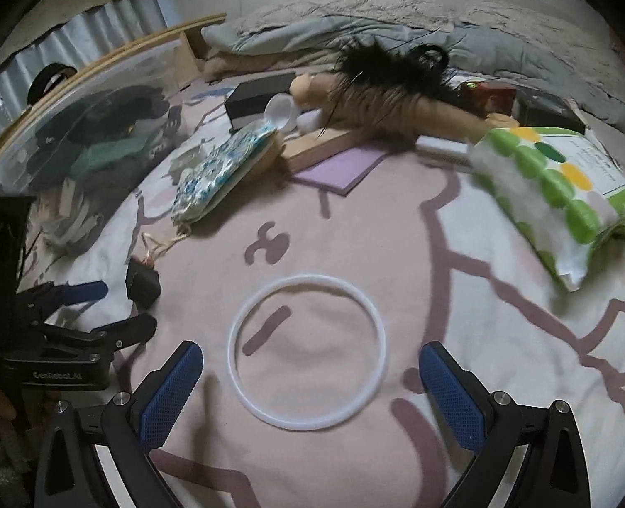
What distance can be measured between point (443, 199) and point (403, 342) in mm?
110

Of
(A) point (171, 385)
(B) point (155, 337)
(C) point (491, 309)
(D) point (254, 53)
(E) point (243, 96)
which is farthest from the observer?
(D) point (254, 53)

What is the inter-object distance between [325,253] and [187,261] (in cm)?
10.4

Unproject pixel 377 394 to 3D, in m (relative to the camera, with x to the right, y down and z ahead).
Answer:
(0.029, 0.061, 0.098)

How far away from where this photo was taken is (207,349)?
5.00 inches

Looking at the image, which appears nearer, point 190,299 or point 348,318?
point 348,318

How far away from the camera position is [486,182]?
15.9 cm

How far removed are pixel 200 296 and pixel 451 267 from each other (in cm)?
15.3

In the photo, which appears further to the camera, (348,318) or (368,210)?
(368,210)

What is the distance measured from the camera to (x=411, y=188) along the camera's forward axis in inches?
7.03

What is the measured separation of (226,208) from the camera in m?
0.208

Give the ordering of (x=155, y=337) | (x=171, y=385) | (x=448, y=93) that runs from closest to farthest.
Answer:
(x=171, y=385)
(x=155, y=337)
(x=448, y=93)

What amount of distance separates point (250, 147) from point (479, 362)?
7.76 inches

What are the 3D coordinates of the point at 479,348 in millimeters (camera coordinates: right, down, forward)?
(80, 44, 98)

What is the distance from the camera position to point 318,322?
5.02 inches

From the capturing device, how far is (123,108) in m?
0.256

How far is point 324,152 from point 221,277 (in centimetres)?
14.3

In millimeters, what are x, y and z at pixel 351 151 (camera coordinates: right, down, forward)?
(37, -98, 229)

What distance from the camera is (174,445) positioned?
86mm

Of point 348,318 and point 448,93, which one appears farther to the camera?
point 448,93

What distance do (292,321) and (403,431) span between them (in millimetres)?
78

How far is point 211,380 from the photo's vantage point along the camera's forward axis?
11.4 centimetres

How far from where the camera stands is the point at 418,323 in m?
0.115
